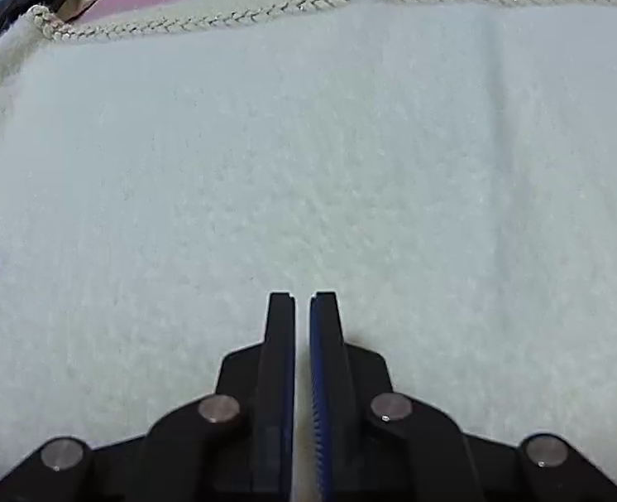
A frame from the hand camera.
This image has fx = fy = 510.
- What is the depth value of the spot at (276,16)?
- About 0.26 m.
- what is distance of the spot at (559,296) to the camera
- About 0.17 m.
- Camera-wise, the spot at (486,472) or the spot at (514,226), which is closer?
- The spot at (486,472).
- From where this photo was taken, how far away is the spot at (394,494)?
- About 0.07 m.
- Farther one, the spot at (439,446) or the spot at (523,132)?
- The spot at (523,132).
